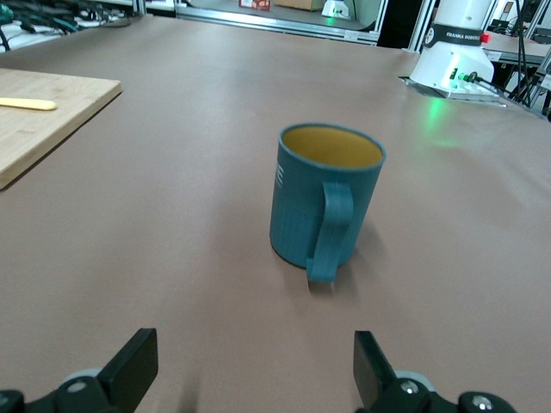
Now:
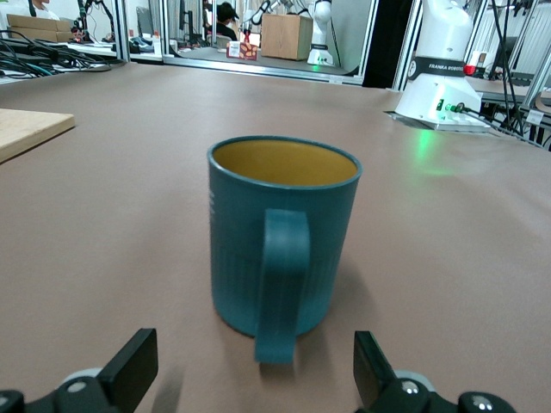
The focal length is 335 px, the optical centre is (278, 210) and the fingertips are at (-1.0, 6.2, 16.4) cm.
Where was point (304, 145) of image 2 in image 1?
[343, 132]
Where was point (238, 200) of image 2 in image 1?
[302, 175]
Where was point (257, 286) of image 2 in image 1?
[311, 233]
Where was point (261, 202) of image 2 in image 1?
[319, 178]
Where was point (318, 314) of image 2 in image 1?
[347, 253]
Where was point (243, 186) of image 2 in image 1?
[306, 166]
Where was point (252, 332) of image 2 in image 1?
[304, 265]
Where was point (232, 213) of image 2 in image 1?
[297, 183]
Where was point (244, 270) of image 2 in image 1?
[302, 222]
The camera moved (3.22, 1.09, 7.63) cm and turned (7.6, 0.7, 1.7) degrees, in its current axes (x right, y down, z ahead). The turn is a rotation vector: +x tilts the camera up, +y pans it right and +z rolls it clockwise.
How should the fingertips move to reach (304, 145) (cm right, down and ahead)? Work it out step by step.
In image 1: (343, 132)
Lens distortion: small
Without the rotation = (343, 132) rotated by (-7.6, -0.7, -1.7) degrees = (336, 176)
Shift in x = 336 - 304 = 32 px
Pixels from centre = 336 - 278 = 58 px
Depth = (focal length × move right - pixels from centre × move ahead) / shift = (335 × 3.22 - 58 × 7.63) / 32 = (1078.7 - 442.54) / 32 = 636.16 / 32 = 19.9 cm
Right of the camera = (x - centre x) × depth / focal length = (304 - 278) × 19.9 / 335 = 1.5 cm
Down from the camera = (y - centre y) × depth / focal length = (145 - 210) × 19.9 / 335 = -3.9 cm
Offset = (right, down, depth) - fingertips = (1.5, -3.9, 19.9) - (-1.0, 6.2, 16.4) = (2.5, -10.1, 3.5) cm
Between the fingers? no
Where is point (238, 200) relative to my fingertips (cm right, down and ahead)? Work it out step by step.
In image 1: (302, 175)
Lens distortion: small
Without the rotation = (302, 175) rotated by (-7.6, -0.7, -1.7) degrees = (297, 219)
Shift in x = 297 - 238 = 59 px
Pixels from centre = 297 - 278 = 19 px
Depth = (focal length × move right - pixels from centre × move ahead) / shift = (335 × 3.22 - 19 × 7.63) / 59 = (1078.7 - 144.97) / 59 = 933.73 / 59 = 15.8 cm
Right of the camera = (x - centre x) × depth / focal length = (238 - 278) × 15.8 / 335 = -1.9 cm
Down from the camera = (y - centre y) × depth / focal length = (200 - 210) × 15.8 / 335 = -0.5 cm
Offset = (right, down, depth) - fingertips = (-1.9, -0.5, 15.8) - (-1.0, 6.2, 16.4) = (-0.9, -6.7, -0.6) cm
Between the fingers? no
